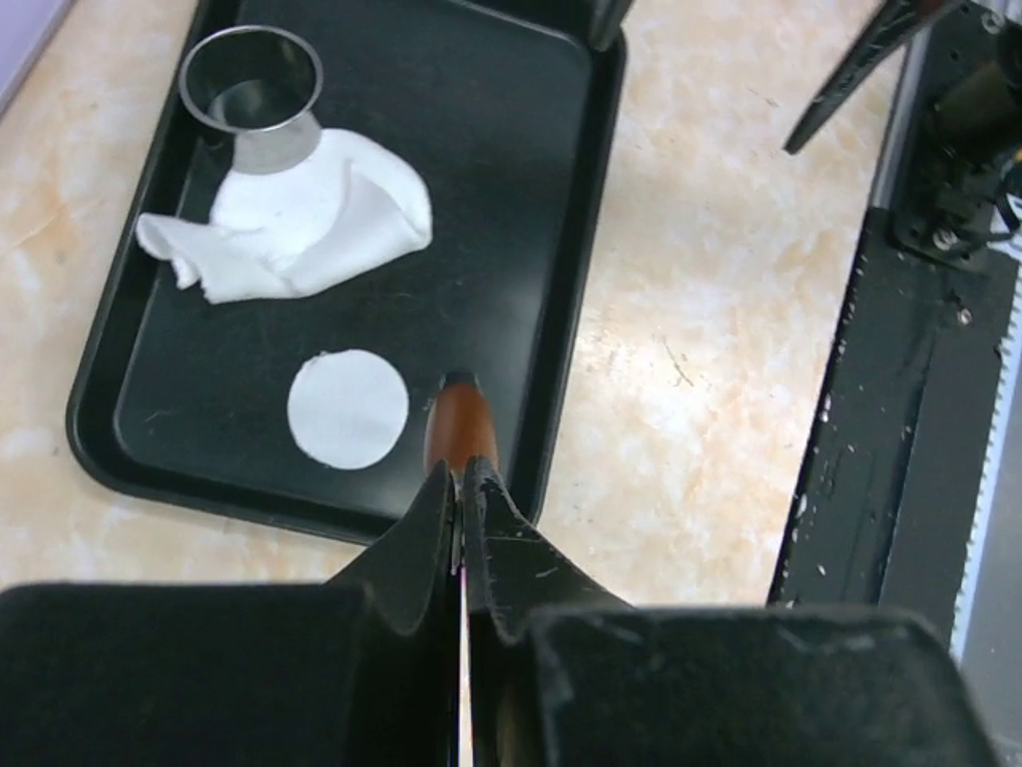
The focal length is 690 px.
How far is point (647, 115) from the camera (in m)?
0.436
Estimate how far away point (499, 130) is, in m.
0.415
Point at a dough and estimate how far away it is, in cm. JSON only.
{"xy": [347, 392], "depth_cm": 37.4}
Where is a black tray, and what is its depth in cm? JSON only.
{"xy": [479, 88], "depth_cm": 41.7}
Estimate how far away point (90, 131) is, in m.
0.371
